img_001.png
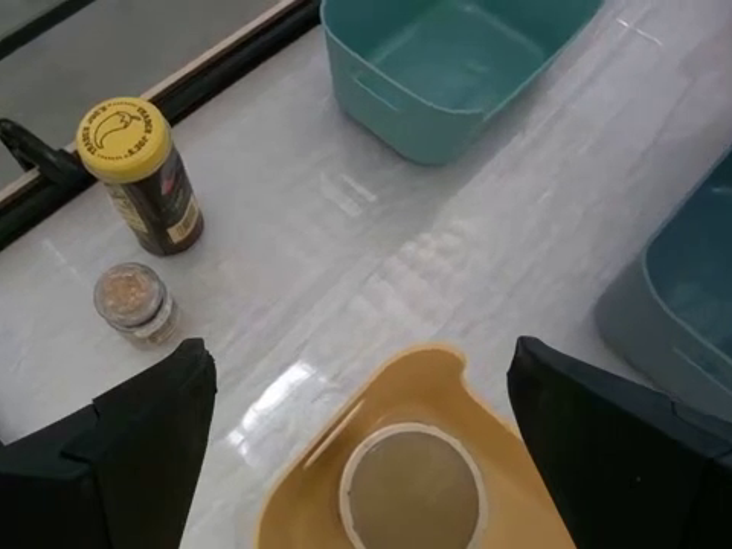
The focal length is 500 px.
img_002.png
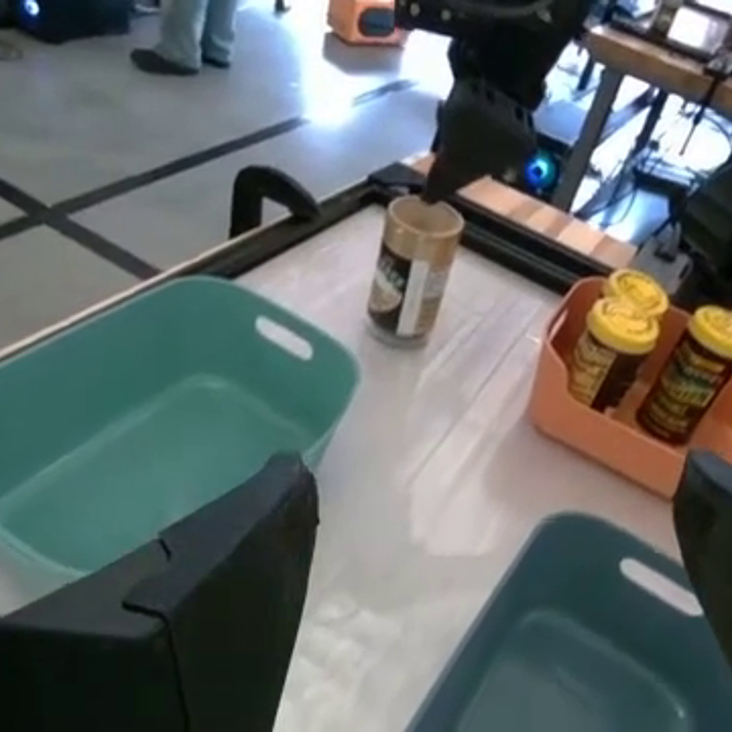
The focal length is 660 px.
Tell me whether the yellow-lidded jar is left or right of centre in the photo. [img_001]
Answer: Left.
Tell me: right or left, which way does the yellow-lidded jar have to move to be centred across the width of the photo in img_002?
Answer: Left.
